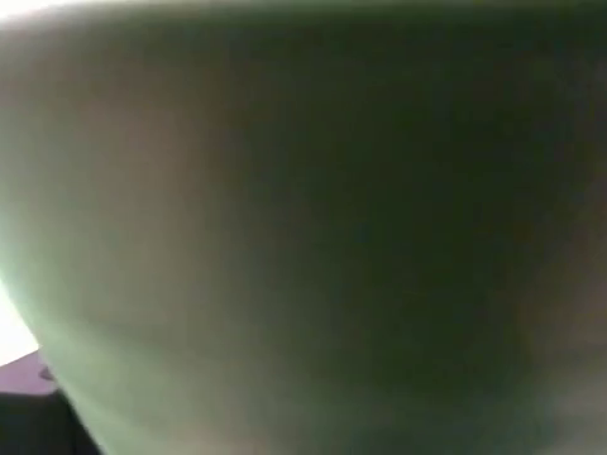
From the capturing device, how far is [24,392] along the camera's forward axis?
0.166 ft

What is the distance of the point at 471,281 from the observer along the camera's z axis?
0.160ft

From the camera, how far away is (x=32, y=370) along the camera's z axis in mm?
59

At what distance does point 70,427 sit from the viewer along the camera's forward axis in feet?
0.191

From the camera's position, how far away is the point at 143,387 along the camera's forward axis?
2.28 inches

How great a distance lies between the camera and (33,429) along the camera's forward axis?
0.161ft
